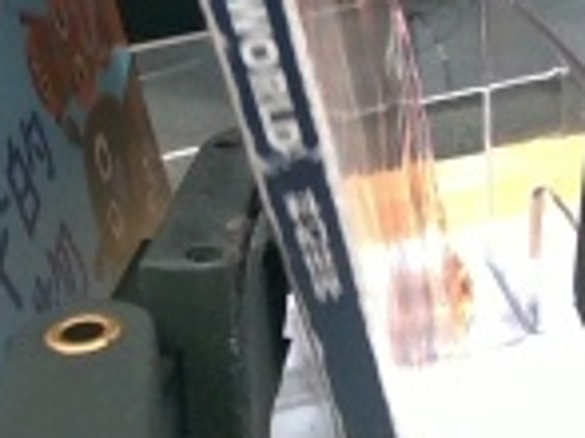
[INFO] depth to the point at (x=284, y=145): 6.7cm
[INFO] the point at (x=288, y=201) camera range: 6.9cm
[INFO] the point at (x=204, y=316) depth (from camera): 7.5cm
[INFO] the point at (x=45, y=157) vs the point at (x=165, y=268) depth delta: 10.8cm
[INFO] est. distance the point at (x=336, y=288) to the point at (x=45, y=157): 12.4cm
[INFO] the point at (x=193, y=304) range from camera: 7.5cm
